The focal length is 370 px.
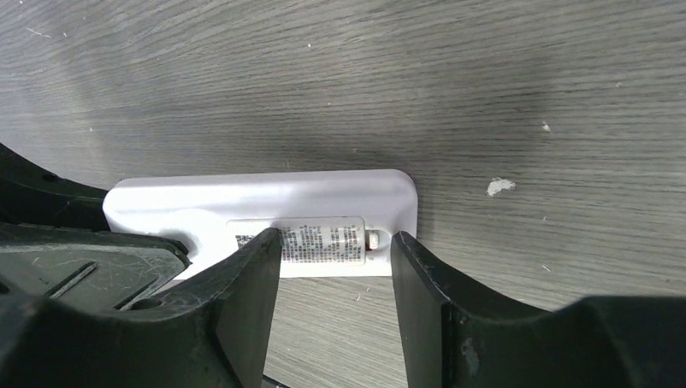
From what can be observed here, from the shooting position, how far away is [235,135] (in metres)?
0.209

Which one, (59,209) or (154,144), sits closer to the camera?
(59,209)

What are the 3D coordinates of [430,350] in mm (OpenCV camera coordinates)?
(19, 34, 81)

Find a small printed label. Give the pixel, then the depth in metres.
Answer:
[307, 241], 0.146 metres

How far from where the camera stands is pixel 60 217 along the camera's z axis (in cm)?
17.4

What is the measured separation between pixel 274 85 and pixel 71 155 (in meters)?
0.278

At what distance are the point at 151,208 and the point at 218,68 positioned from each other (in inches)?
3.40

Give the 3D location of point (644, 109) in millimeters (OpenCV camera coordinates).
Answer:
(88, -25, 107)

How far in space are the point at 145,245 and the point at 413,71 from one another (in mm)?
125

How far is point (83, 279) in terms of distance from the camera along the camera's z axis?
152 millimetres

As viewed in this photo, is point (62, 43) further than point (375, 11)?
Yes

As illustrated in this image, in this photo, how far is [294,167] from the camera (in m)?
0.194

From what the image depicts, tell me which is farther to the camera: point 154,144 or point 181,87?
point 154,144

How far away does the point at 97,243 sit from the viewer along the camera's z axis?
0.144m

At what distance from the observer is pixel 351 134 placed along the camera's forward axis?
167 millimetres

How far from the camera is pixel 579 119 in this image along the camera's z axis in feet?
0.383

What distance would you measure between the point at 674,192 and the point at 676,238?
16mm

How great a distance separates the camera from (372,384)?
23.7cm
